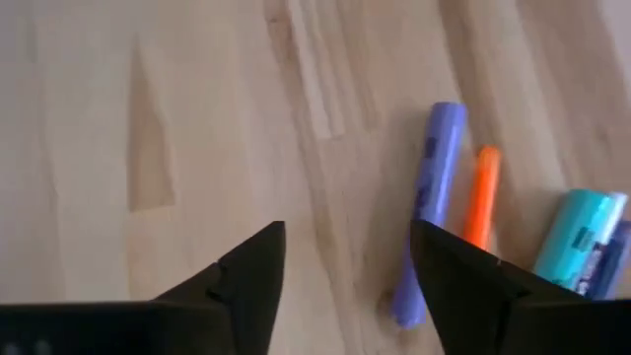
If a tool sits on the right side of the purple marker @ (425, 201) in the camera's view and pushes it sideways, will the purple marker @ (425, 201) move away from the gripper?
no
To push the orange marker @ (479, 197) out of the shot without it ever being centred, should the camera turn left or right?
left
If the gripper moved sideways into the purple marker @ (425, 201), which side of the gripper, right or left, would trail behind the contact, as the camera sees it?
left
